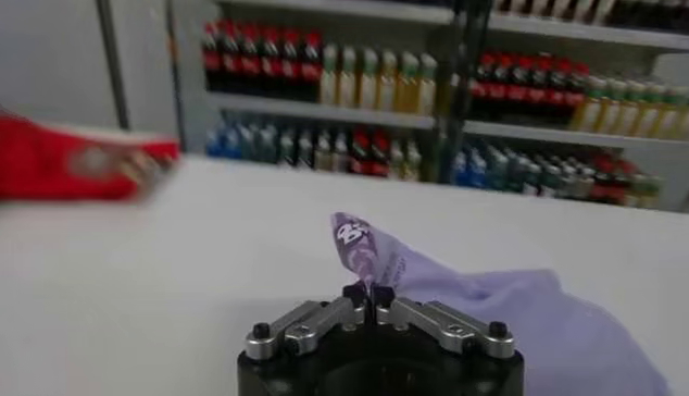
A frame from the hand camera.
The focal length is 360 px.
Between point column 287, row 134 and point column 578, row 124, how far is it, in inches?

about 44.9 in

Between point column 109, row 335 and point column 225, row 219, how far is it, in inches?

about 7.7 in

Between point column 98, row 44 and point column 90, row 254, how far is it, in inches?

about 77.6 in

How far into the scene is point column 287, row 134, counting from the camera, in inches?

about 59.0 in

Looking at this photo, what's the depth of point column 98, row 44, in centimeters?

about 184.5 cm

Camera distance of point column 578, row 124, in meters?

about 1.359 m

